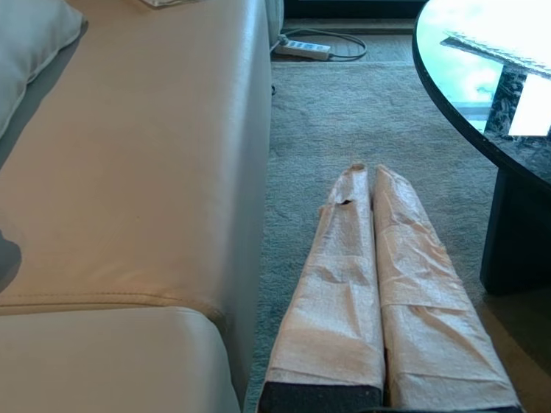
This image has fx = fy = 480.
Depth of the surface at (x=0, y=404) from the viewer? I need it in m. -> 0.336 m
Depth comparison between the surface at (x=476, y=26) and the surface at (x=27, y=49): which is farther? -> The surface at (x=476, y=26)
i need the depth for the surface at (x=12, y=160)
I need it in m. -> 0.516 m
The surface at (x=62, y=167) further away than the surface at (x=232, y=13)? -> No
